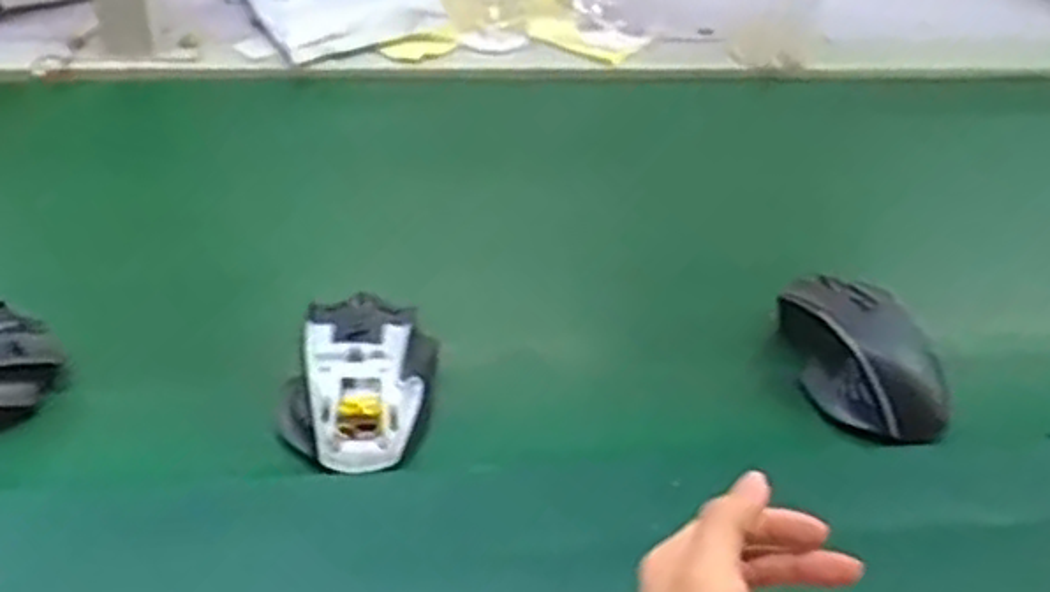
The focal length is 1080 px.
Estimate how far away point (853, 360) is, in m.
0.574
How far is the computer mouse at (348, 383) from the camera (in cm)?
55.7
